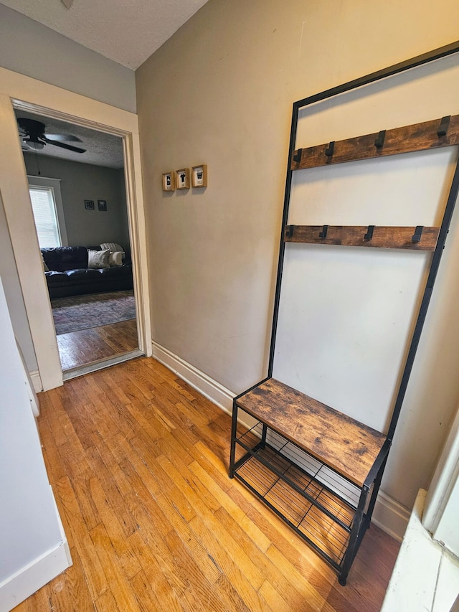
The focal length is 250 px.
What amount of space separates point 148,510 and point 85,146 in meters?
5.22

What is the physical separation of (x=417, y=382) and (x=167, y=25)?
8.16 ft

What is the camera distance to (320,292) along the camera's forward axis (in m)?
1.21

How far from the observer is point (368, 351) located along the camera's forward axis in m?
1.09

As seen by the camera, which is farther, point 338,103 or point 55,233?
point 55,233

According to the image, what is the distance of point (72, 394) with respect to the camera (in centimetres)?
205

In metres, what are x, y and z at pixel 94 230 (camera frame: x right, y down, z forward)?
(-3.28, -1.82, 5.95)

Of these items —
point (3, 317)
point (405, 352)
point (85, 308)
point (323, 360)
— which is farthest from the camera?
point (85, 308)

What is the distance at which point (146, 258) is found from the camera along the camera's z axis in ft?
8.01

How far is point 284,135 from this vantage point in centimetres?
123

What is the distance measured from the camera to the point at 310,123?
1119 mm

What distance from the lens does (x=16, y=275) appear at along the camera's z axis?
181 cm

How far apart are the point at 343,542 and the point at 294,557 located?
245 millimetres

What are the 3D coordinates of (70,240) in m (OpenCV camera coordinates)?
(-3.65, -1.50, 5.64)

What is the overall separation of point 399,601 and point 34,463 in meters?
1.23

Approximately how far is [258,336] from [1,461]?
1.24 m

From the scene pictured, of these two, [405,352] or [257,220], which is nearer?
[405,352]

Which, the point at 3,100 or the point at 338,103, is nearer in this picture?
the point at 338,103

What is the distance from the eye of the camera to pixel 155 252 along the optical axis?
2312 mm

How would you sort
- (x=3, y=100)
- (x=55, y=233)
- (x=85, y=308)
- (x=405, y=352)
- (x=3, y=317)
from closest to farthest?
(x=3, y=317) < (x=405, y=352) < (x=3, y=100) < (x=85, y=308) < (x=55, y=233)

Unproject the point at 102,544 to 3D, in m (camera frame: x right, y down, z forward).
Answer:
(-0.56, 1.05, 1.08)

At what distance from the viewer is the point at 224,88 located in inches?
56.5

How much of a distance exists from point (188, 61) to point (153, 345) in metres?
2.35
